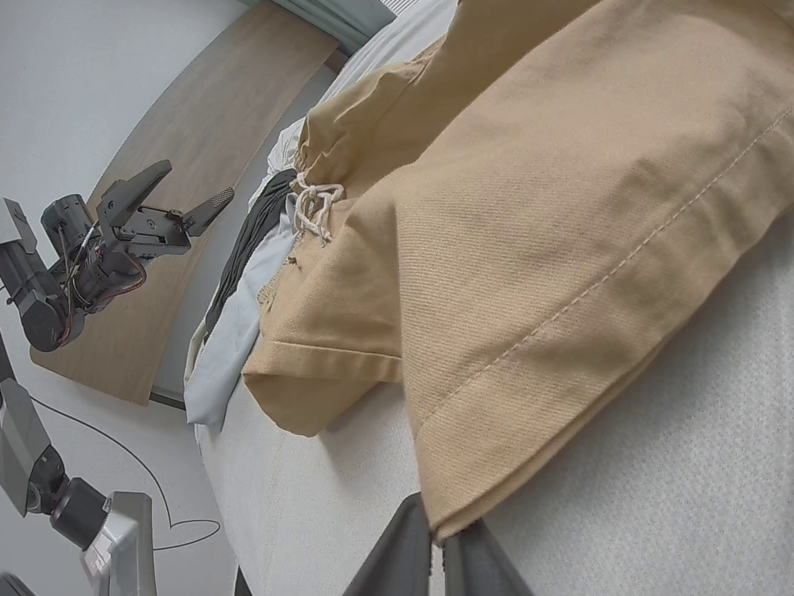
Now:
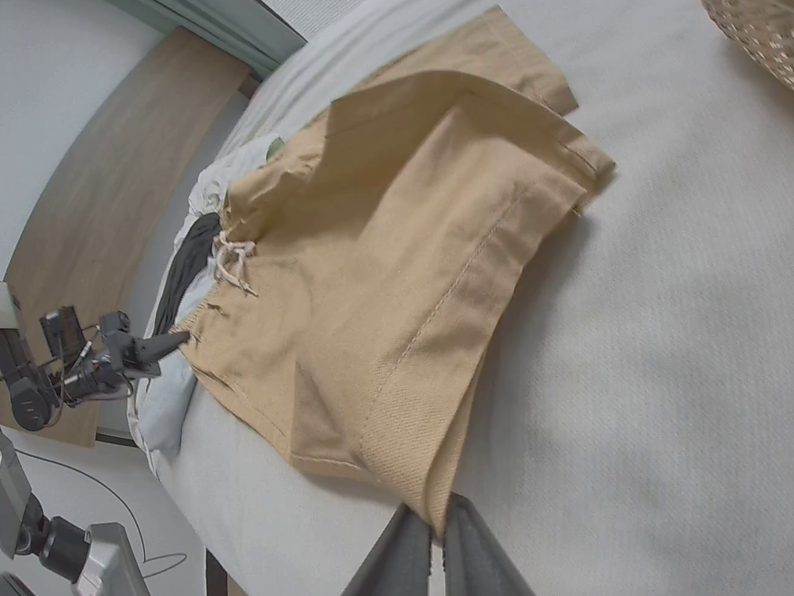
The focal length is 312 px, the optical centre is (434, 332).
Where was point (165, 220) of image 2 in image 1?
[244, 185]
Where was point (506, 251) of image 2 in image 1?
moved
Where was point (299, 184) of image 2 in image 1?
[404, 88]
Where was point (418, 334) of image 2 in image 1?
moved
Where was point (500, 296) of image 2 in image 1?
moved
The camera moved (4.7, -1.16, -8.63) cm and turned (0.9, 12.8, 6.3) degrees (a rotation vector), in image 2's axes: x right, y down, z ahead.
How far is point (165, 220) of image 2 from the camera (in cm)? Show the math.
Same point in image 1: (244, 185)
Lens distortion: too large to triangulate
Depth by eye ≈ 77.7 cm
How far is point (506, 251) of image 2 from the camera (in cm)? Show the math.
Same point in image 1: it moved, so can't triangulate
Depth by eye ≈ 11.6 cm
